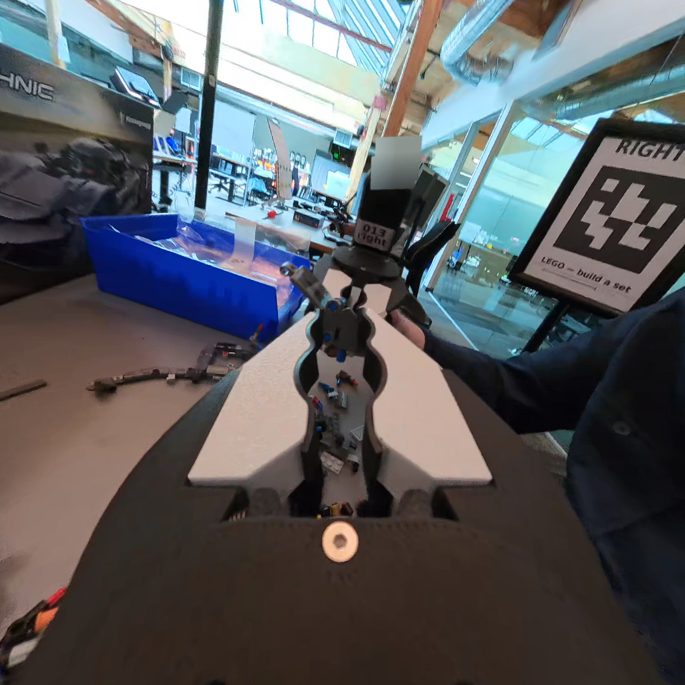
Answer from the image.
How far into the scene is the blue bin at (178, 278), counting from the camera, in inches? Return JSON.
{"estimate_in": 16.0}
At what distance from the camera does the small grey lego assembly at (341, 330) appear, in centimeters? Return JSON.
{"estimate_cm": 14.0}
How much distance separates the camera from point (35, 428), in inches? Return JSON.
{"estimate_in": 9.3}
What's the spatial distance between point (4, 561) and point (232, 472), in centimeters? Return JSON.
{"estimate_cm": 22.3}
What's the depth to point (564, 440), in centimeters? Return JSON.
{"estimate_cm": 198.9}
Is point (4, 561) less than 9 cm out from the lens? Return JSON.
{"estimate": false}
